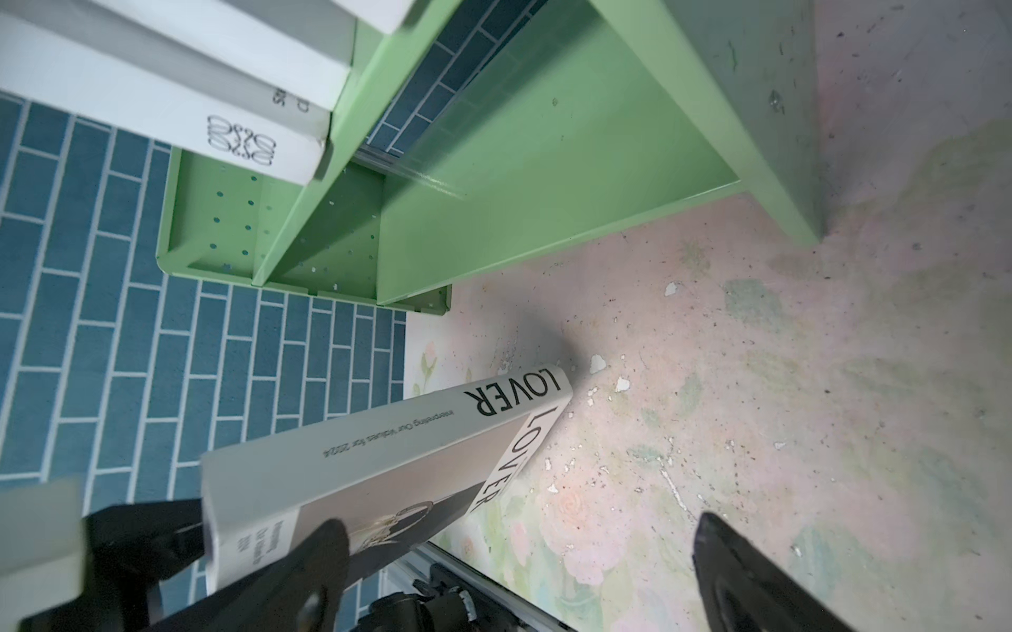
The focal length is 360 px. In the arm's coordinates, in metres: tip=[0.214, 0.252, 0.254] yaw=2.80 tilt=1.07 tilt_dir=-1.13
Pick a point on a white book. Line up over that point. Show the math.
White book: pixel (86, 62)
Where the gripper would land: (793, 458)
Error right in the image: about -0.075 m
Error up in the image: about 0.131 m
Image right, in the arm's axes = (cos(yaw), sin(yaw)) = (cos(2.80), sin(2.80)) = (-0.942, 0.335)
Image up, in the arm's axes = (-sin(yaw), cos(yaw)) = (-0.335, -0.942)
Move = error right * image right + error up * image up = -0.075 * (-0.942, 0.335) + 0.131 * (-0.335, -0.942) = (0.027, -0.149) m
New position = tip + move = (0.214, 0.252) + (0.027, -0.149) = (0.241, 0.103) m
Distance to move = sqrt(0.027^2 + (-0.149)^2) = 0.151 m
Lined up to begin with (within 0.02 m)? 0.151 >= 0.02, so no
